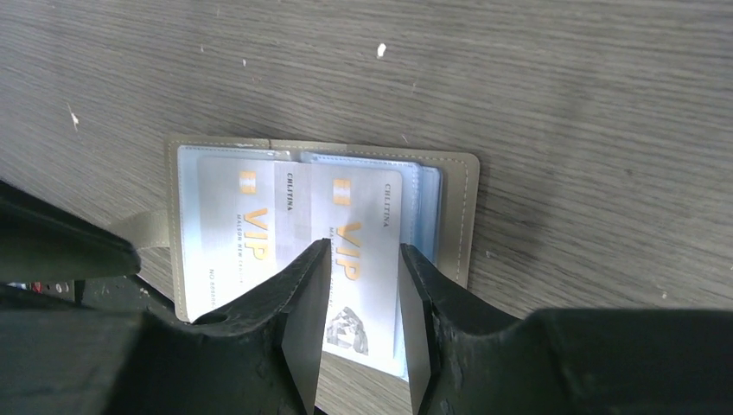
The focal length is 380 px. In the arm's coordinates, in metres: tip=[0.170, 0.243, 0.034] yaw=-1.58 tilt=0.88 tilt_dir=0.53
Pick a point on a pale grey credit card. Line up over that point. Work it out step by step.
Pale grey credit card: pixel (357, 194)
Spot straight below the gripper: (372, 246)
Error right in the picture ≈ -0.006 m
Error up in the picture ≈ 0.022 m
Picture right, in the arm's axes = (cos(yaw), sin(yaw)) = (cos(-1.58), sin(-1.58)) = (-0.009, -1.000)
Picture up, in the arm's axes = (-sin(yaw), cos(yaw)) = (1.000, -0.009)
Move = error right × picture right + error up × picture up = -0.006 × (-0.009, -1.000) + 0.022 × (1.000, -0.009) = (0.022, 0.006) m
Target = tip + move = (0.170, 0.243) + (0.022, 0.006) = (0.192, 0.249) m
Length of the move = √(0.022² + 0.006²) = 0.023 m
Already lined up (within 0.02 m)? 0.023 ≥ 0.02, so no
